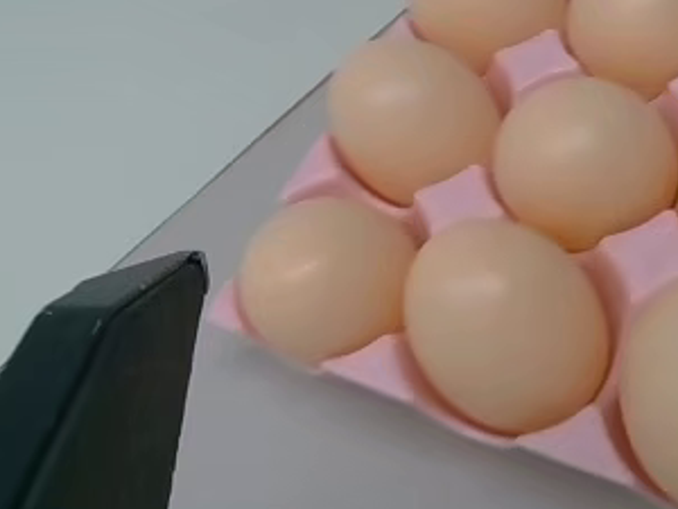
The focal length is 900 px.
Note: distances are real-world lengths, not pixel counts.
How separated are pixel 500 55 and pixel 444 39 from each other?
17mm

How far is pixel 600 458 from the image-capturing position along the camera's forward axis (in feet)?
0.518

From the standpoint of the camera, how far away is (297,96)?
292 mm

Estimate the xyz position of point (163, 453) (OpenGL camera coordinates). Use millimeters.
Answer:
(-17, -20, -89)

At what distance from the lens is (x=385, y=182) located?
214 mm

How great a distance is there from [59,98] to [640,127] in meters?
0.223

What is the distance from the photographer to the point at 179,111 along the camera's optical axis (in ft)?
1.006

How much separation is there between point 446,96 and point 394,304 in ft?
0.184

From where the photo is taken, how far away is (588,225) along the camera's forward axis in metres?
0.184

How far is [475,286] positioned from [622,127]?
5.0 centimetres

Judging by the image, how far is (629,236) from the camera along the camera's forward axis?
18.1cm

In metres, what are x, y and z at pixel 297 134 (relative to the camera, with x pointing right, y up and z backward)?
(-0.013, 0.037, -0.279)

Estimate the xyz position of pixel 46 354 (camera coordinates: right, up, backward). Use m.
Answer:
(-0.024, -0.008, -0.074)

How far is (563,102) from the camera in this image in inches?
7.45

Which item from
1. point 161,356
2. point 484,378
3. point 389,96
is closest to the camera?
point 161,356

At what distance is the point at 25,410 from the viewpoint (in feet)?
0.226

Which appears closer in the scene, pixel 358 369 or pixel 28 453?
pixel 28 453

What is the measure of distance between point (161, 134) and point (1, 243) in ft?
0.201

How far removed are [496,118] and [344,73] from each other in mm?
39

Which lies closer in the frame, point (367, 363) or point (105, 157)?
point (367, 363)

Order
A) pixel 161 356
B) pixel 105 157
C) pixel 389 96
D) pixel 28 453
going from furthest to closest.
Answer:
1. pixel 105 157
2. pixel 389 96
3. pixel 161 356
4. pixel 28 453

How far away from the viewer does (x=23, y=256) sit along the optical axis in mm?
284

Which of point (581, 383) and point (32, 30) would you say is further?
point (32, 30)
